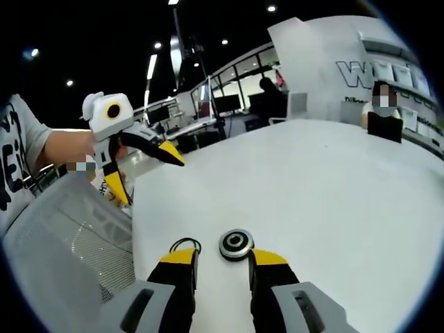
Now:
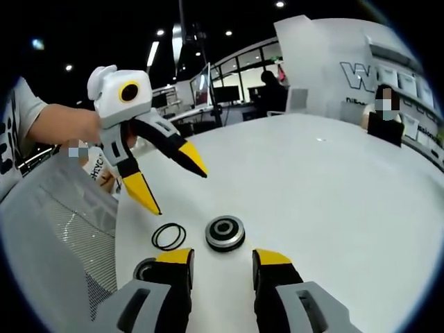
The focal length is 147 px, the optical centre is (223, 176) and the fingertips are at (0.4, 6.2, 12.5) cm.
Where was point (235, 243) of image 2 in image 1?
[245, 254]
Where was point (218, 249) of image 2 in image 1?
[230, 259]
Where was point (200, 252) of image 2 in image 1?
[213, 261]
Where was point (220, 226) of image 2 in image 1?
[232, 239]
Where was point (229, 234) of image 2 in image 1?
[240, 246]
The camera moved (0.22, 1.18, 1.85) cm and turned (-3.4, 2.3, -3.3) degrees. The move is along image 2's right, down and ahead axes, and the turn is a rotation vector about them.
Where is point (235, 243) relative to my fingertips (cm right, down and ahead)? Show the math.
Same point in image 1: (245, 254)
Lens distortion: too large to triangulate
Estimated depth: about 13.3 cm
Right of the camera: about 1.1 cm
Down from the camera: about 6.6 cm
From the fingertips = (right, down, depth) - fingertips = (1.1, 6.6, 13.3) - (0.4, 6.2, 12.5) = (0.7, 0.4, 0.8) cm
Between the fingers? maybe
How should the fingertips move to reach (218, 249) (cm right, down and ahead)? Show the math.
Same point in image 1: (230, 259)
Lens distortion: too large to triangulate
Estimated depth: about 13.7 cm
Right of the camera: about -0.6 cm
Down from the camera: about 7.5 cm
From the fingertips = (right, down, depth) - fingertips = (-0.6, 7.5, 13.7) - (0.4, 6.2, 12.5) = (-1.0, 1.3, 1.2) cm
Between the fingers? maybe
